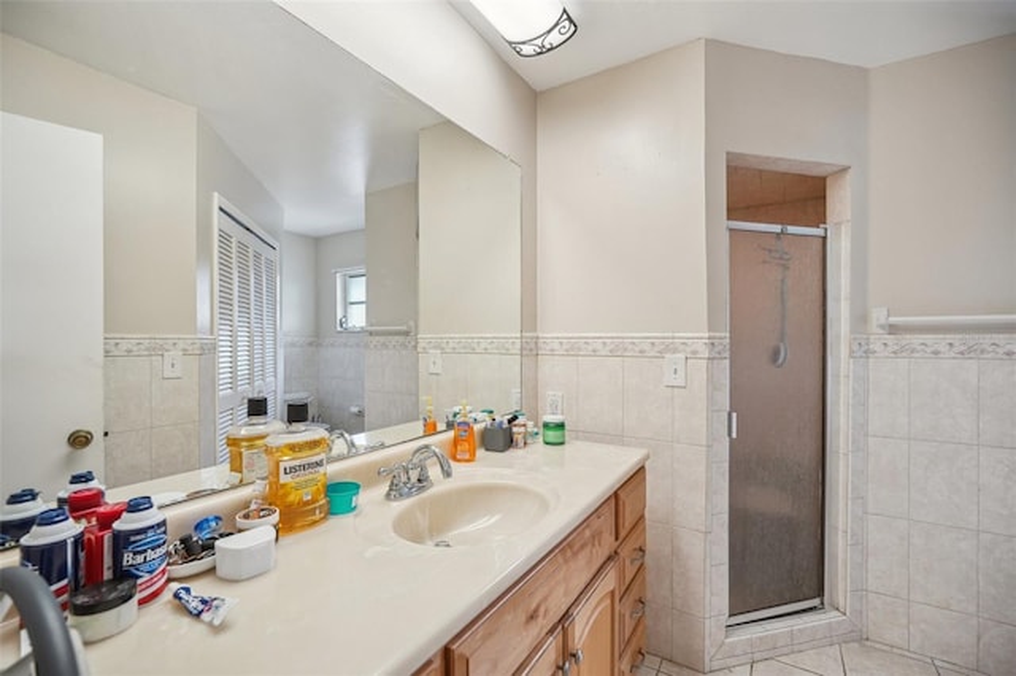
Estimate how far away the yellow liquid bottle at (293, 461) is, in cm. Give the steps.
Edges: (297, 404), (297, 532)
True span ≈ 25.7 cm
Span in the image = 532 - 404 = 128 px
Focal length ≈ 440 px
Depth = focal length * true span / span in the image = 440 * 25.7 / 128 = 88.3 cm
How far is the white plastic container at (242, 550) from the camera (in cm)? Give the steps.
Edges: (215, 553), (275, 553)
True span ≈ 9.7 cm
Span in the image = 275 - 215 = 60 px
Depth = focal length * true span / span in the image = 440 * 9.7 / 60 = 71.1 cm
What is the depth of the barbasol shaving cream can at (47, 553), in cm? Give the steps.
Edges: (64, 507), (64, 612)
True span ≈ 13.8 cm
Span in the image = 612 - 507 = 105 px
Depth = focal length * true span / span in the image = 440 * 13.8 / 105 = 57.8 cm
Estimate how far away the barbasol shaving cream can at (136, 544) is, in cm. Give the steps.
Edges: (141, 496), (140, 606)
True span ≈ 15.7 cm
Span in the image = sqrt((141 - 140)^2 + (606 - 496)^2) = 110 px
Depth = focal length * true span / span in the image = 440 * 15.7 / 110 = 62.8 cm
